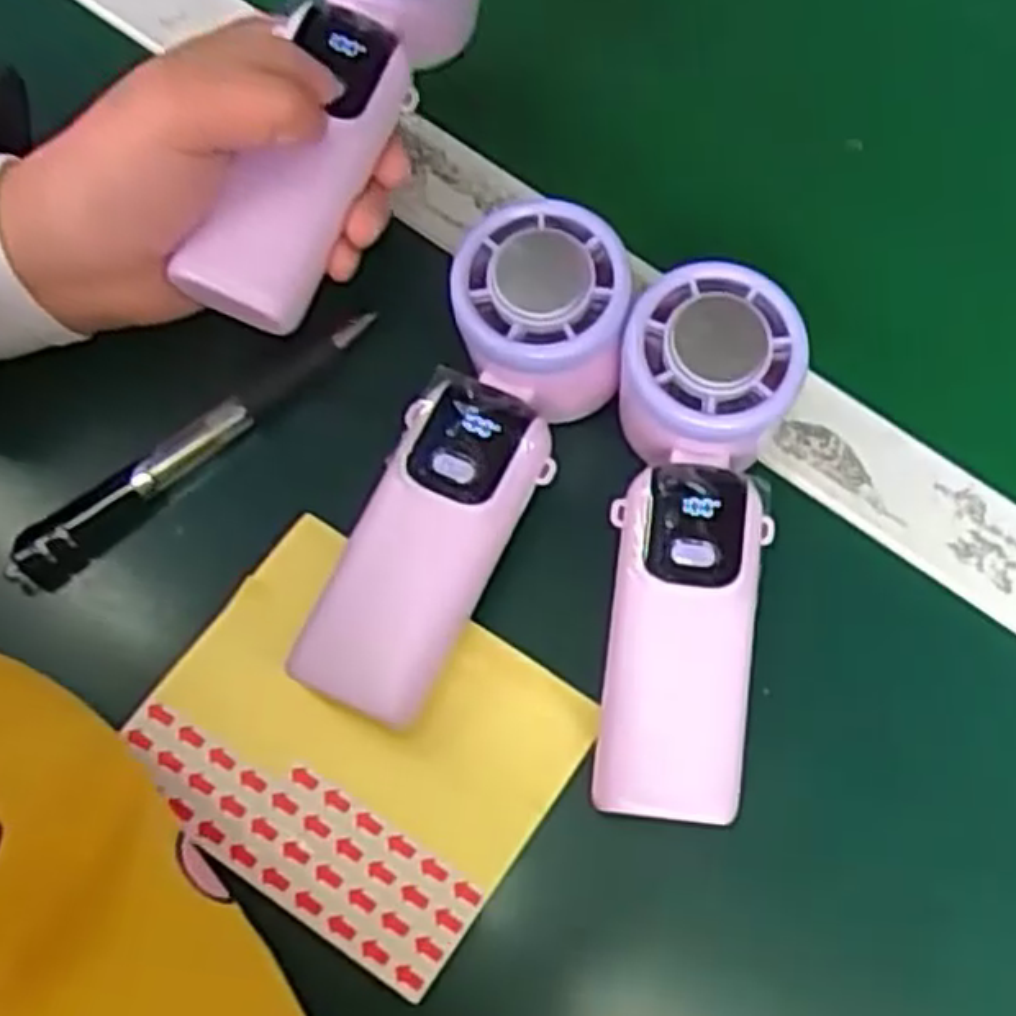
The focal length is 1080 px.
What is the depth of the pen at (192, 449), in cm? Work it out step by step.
Edge pixels: (13, 581), (374, 312)
Physical size parallel to the image plane ~ 14.9 cm
Size in the image = sqrt((374 - 13)**2 + (581 - 312)**2) = 450 px
Depth = focal length * physical size / size in the image = 1080 * 14.9 / 450 = 35.8 cm
